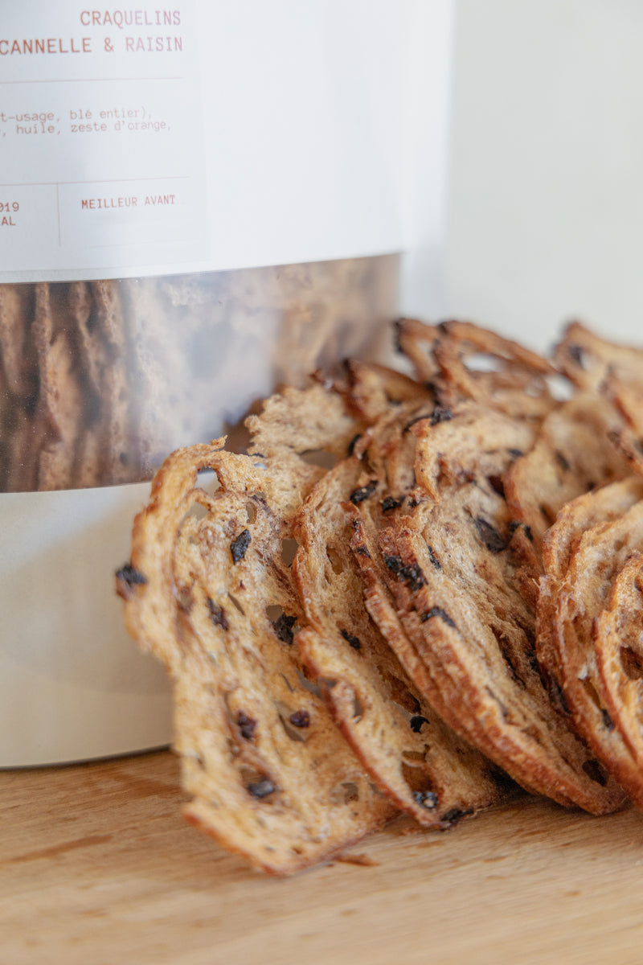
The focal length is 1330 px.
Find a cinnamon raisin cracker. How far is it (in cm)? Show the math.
Pixel: (241, 660)
Opposite edges: (187, 452), (299, 868)
Apparent size = √((299 - 187)² + (868 - 452)²) = 431 px
Actual size ≈ 7.5 cm
Depth = focal length × actual size / apparent size = 1330 × 7.5 / 431 = 23.1 cm
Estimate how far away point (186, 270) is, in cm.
25.1
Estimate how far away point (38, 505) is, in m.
0.25
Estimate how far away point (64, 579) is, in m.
0.26
